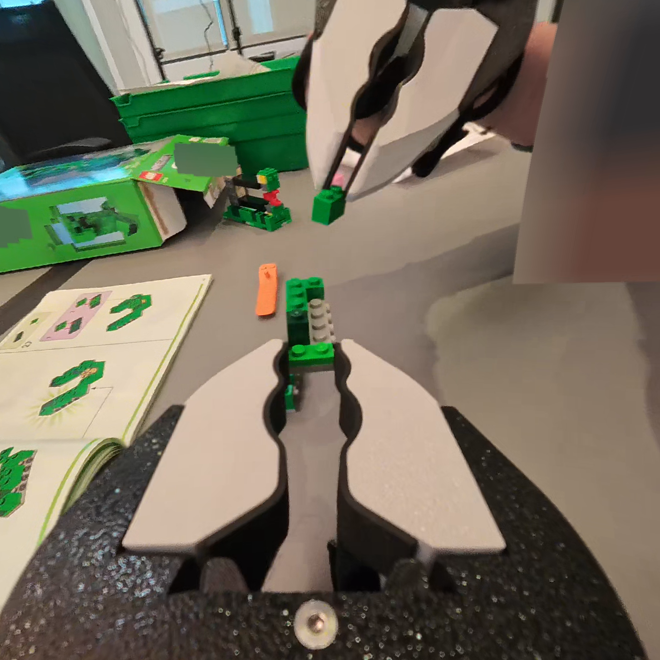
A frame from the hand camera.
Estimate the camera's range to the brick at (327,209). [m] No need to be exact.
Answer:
It's 0.15 m away.
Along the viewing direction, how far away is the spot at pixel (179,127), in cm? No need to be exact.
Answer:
It's 59 cm away.
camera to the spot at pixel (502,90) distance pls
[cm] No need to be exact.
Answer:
I'd estimate 22 cm.
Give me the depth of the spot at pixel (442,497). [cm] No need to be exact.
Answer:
Close to 7 cm.
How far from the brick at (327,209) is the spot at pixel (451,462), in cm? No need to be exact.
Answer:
Approximately 11 cm.
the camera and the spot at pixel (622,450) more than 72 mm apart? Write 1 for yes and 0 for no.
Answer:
1
